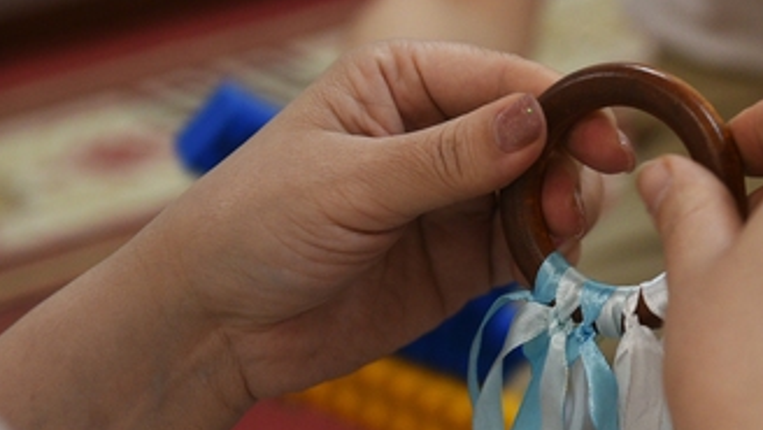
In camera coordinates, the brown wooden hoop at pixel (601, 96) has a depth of 78.4 centimeters.
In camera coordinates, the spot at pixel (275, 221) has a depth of 81.0 centimeters.
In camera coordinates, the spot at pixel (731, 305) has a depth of 71.3 centimeters.
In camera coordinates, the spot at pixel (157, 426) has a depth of 83.8 centimeters.
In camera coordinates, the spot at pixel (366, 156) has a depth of 80.2 centimeters.
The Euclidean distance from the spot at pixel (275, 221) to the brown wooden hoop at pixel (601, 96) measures 10.9 centimeters.
